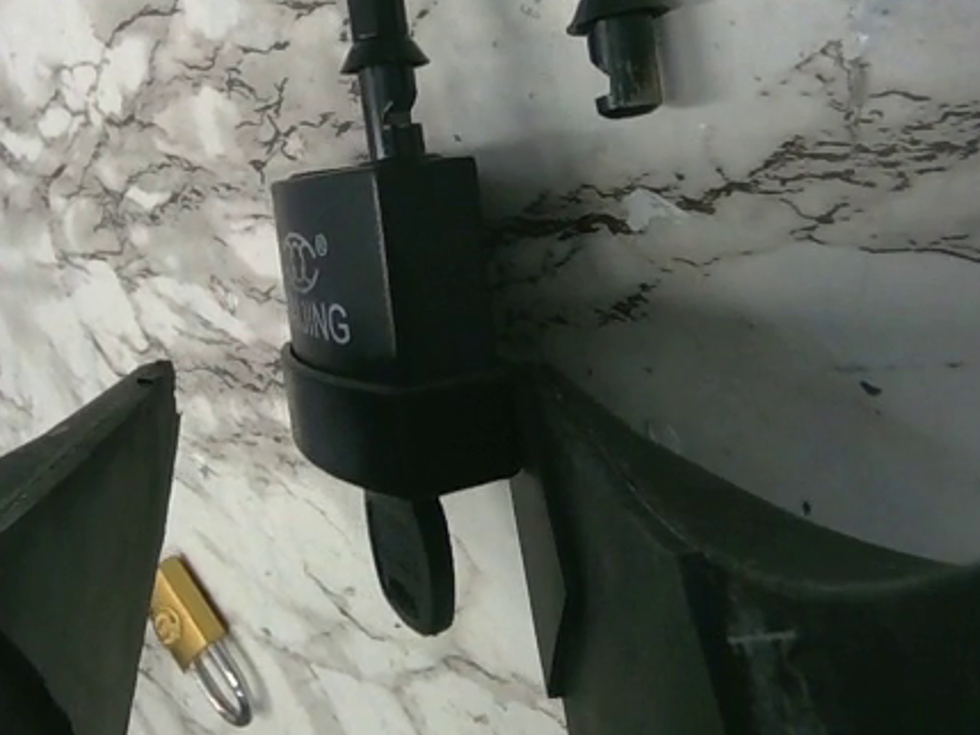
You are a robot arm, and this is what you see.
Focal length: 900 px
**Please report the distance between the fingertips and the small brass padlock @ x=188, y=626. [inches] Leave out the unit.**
7.2

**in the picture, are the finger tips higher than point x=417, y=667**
yes

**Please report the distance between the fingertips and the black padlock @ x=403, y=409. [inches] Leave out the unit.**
0.8

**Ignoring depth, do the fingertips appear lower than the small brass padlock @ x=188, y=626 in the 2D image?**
no

